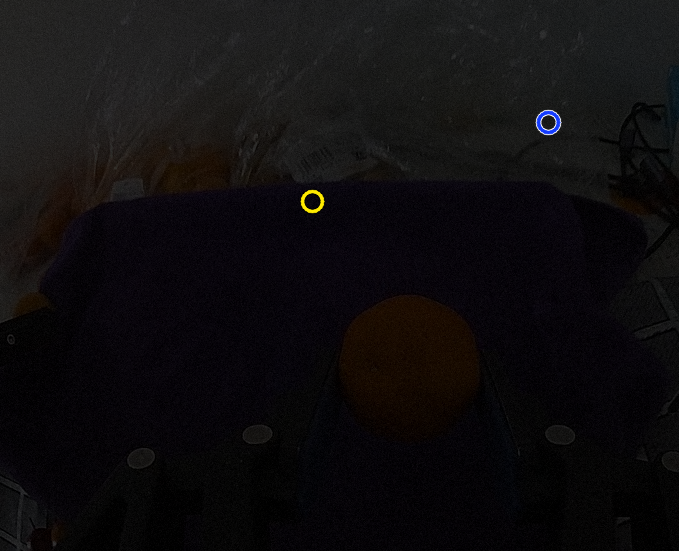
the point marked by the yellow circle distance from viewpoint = 22 centimetres
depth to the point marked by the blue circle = 24 centimetres
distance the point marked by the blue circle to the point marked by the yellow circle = 17 centimetres
